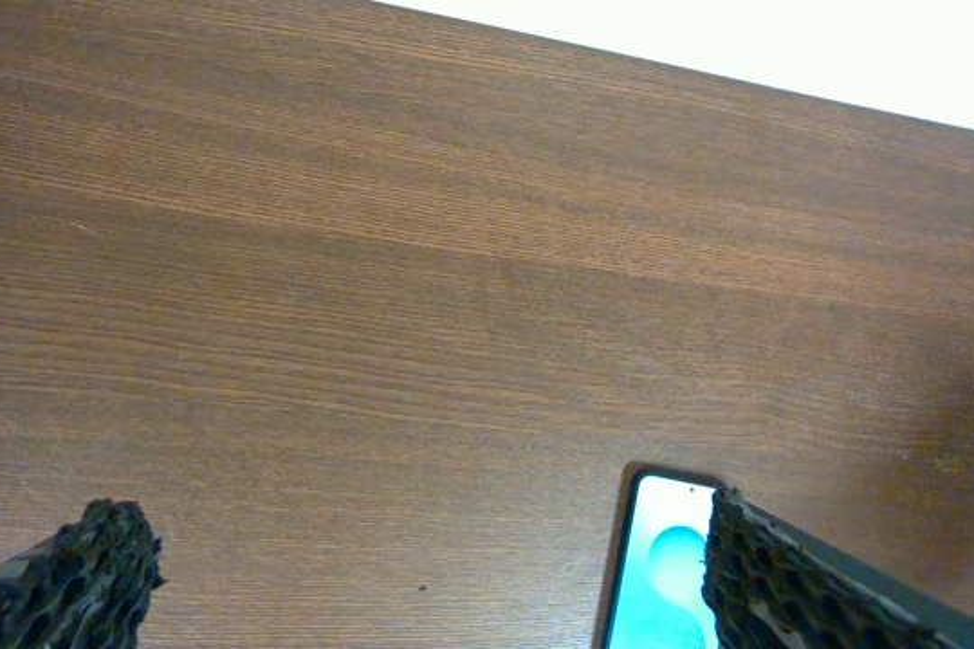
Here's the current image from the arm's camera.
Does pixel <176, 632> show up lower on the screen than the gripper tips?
yes

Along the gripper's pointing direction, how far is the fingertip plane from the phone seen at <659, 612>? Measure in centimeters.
17.4

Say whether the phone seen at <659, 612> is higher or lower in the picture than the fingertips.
lower

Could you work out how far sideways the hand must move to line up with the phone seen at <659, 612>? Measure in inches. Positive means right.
+5.5

